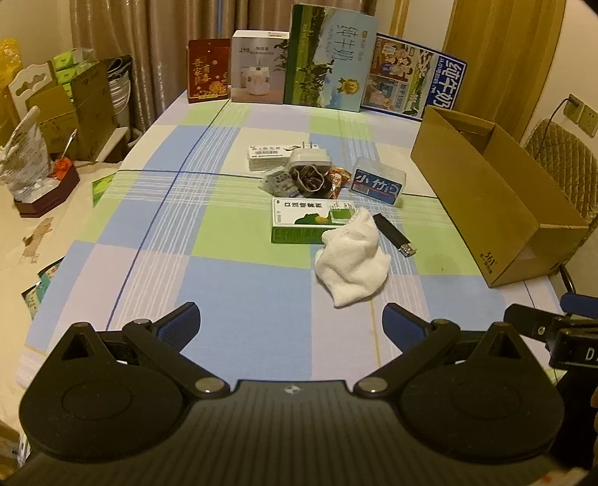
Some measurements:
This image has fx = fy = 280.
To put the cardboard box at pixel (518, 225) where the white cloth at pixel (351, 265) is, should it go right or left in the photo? Left.
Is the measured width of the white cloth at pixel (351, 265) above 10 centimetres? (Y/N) N.
